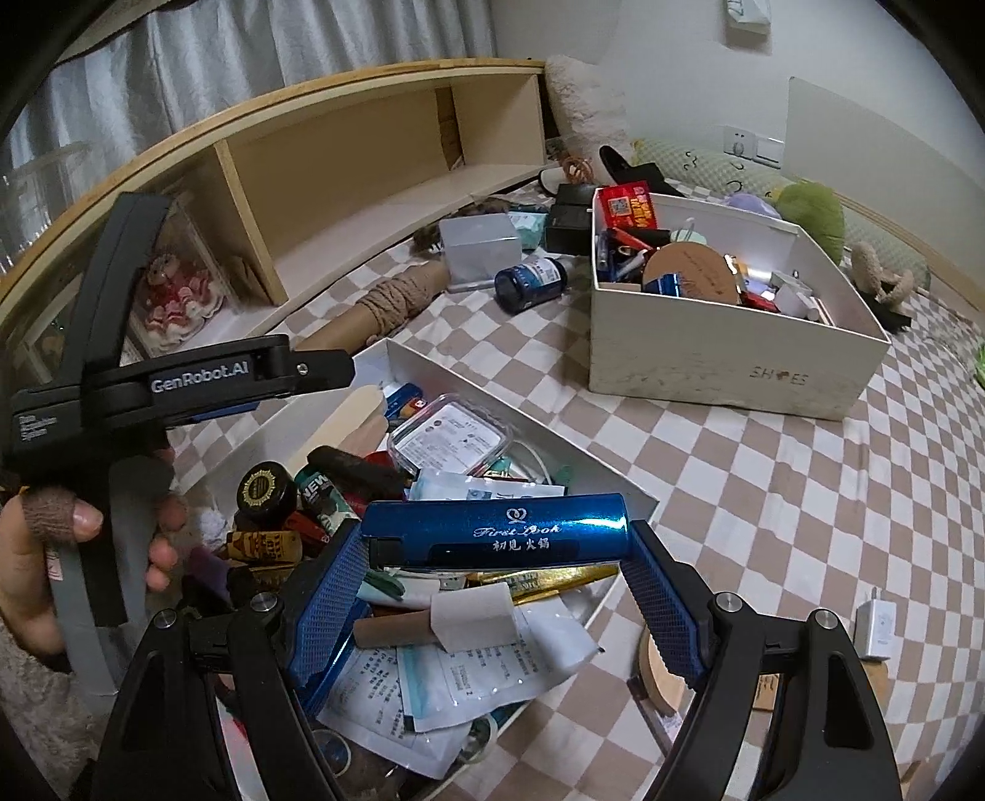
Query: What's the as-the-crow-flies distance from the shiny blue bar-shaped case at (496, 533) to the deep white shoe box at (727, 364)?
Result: Approximately 28.1 centimetres.
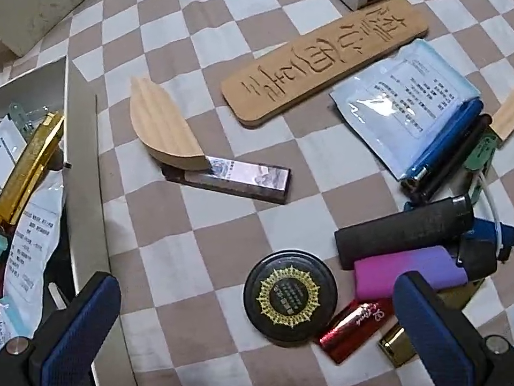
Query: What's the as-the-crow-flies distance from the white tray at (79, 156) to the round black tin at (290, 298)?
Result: Approximately 14.9 centimetres.
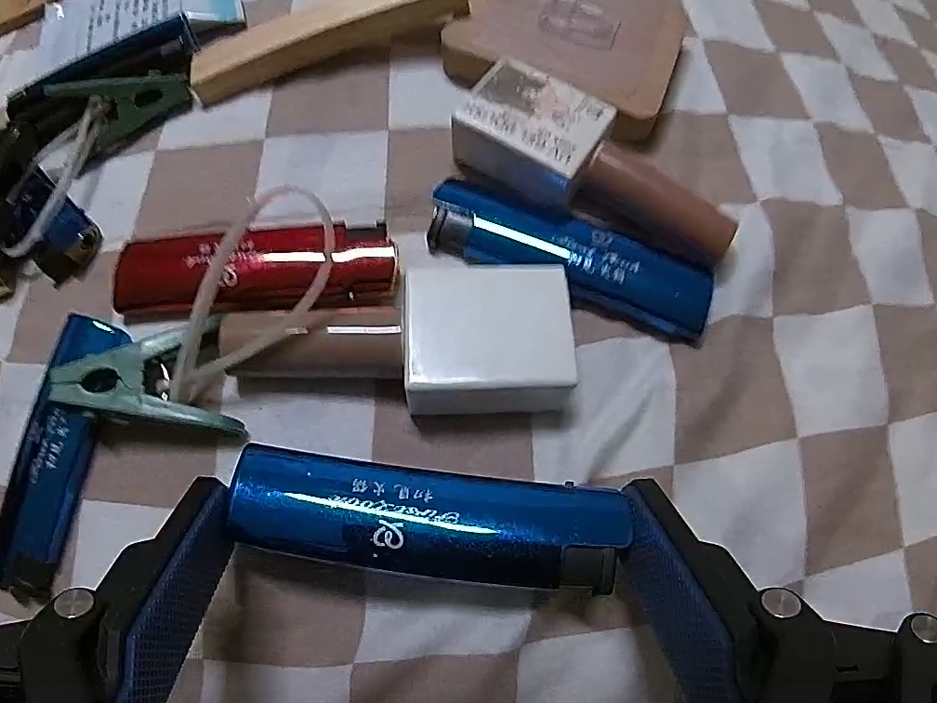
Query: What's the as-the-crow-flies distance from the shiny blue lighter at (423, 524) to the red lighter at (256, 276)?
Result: Approximately 7.9 centimetres.
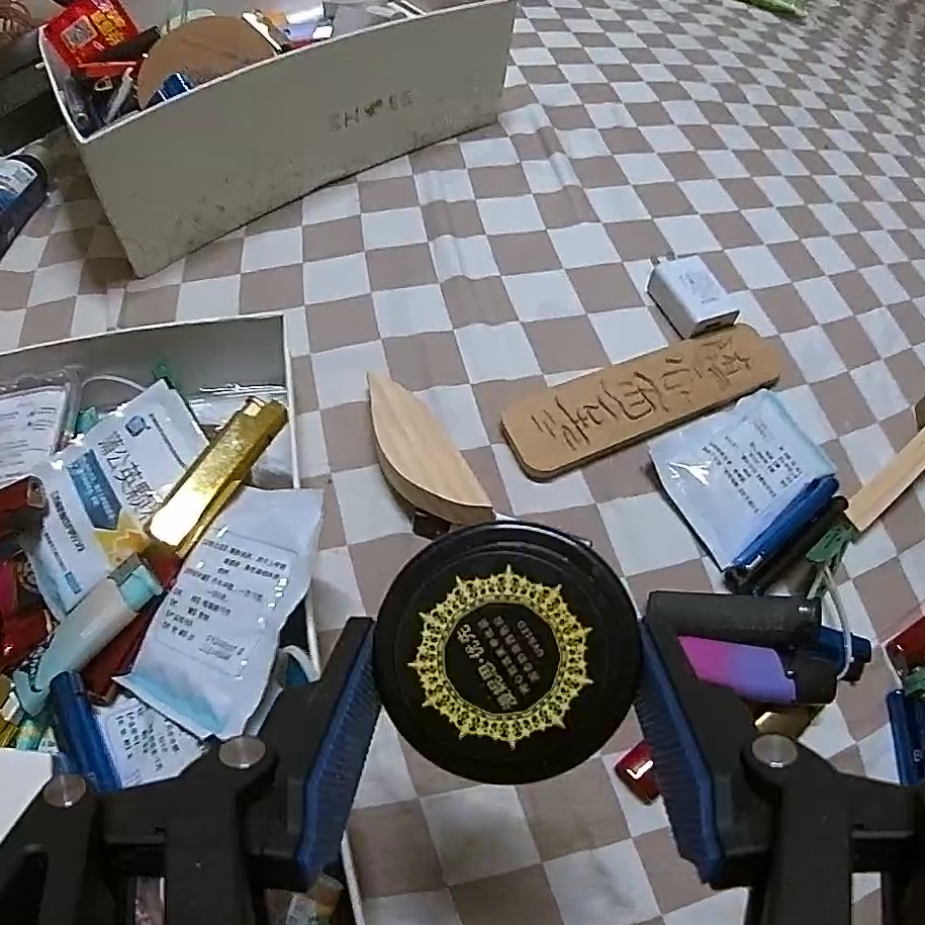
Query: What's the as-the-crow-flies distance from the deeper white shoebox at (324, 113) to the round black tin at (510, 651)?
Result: Approximately 36.4 centimetres.
